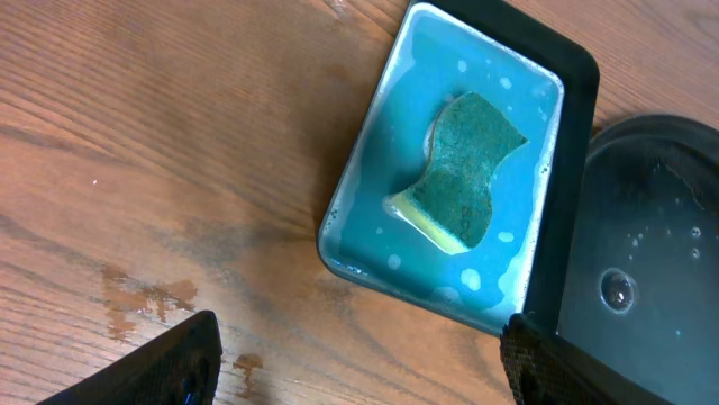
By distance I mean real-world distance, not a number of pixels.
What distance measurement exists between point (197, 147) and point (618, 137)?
15.14 inches

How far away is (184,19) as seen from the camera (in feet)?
0.88

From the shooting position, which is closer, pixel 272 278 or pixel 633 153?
pixel 272 278

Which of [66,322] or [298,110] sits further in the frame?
[298,110]

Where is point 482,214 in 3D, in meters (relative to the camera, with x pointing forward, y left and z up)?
(0.269, -0.089, -0.008)

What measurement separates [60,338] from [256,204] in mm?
134

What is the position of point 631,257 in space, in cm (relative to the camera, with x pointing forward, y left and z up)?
(33.5, -25.0, -5.0)

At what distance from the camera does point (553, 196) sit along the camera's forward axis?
306mm

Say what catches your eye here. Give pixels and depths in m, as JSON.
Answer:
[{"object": "table", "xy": [146, 294], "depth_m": 0.222}, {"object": "sponge", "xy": [466, 169], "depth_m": 0.274}]

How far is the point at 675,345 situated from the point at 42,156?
0.52 metres

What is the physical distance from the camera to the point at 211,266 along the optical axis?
23.6cm

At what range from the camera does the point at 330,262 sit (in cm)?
25.0

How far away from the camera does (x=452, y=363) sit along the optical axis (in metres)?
0.27

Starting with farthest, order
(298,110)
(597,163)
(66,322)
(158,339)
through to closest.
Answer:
(597,163), (298,110), (66,322), (158,339)

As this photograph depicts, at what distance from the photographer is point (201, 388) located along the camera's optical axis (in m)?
0.09

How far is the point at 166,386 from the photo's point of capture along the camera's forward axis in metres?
0.07

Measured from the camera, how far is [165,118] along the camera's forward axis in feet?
0.81

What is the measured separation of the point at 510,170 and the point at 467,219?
8.3cm
